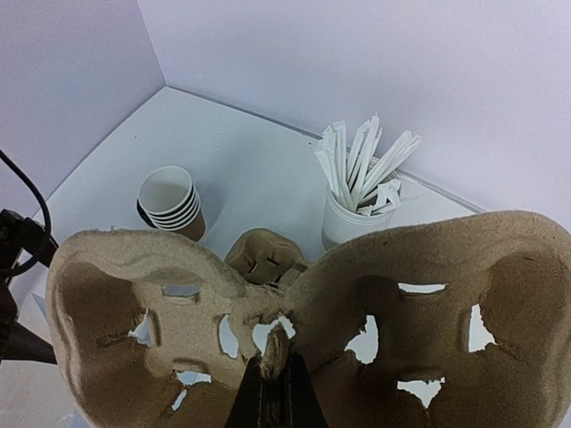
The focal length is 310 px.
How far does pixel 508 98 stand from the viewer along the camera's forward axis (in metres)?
0.365

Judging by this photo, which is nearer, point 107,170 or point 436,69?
point 436,69

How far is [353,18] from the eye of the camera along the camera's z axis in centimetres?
41.8

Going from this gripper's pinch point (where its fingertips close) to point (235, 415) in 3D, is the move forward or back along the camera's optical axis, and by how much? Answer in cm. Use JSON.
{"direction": "back", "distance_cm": 3.2}

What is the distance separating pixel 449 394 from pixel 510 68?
45.1 cm

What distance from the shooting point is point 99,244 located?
3.95 inches

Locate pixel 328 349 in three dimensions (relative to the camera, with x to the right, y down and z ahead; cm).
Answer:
(1.9, 5.3, 11.1)

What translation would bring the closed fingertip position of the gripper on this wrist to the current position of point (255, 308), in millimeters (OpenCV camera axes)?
(-7, -21, 3)

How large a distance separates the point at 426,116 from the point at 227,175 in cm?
40.9

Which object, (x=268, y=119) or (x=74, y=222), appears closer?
(x=74, y=222)

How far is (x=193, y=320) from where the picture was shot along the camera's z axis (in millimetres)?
137

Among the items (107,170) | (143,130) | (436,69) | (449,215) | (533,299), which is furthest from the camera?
(143,130)

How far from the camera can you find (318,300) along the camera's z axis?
95 millimetres

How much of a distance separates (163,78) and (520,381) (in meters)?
0.978

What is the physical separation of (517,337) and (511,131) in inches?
18.15

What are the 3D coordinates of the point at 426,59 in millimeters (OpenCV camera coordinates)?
(235, -247, 407)

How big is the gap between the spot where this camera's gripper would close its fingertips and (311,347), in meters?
0.015

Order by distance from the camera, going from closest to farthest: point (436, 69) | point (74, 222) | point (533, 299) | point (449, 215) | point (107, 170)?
1. point (533, 299)
2. point (436, 69)
3. point (449, 215)
4. point (74, 222)
5. point (107, 170)

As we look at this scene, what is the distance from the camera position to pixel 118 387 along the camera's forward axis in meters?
0.121

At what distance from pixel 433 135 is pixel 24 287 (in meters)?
0.911

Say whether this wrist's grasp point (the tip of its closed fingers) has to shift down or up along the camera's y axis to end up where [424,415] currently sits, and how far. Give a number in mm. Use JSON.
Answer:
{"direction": "down", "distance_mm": 51}

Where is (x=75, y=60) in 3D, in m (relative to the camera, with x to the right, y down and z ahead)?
(-0.472, -0.358, 0.541)

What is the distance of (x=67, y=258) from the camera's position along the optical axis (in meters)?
0.106

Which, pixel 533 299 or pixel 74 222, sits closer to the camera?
pixel 533 299

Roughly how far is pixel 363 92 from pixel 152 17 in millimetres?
564

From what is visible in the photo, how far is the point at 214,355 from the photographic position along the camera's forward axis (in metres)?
0.131

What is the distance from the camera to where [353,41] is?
1.489 feet
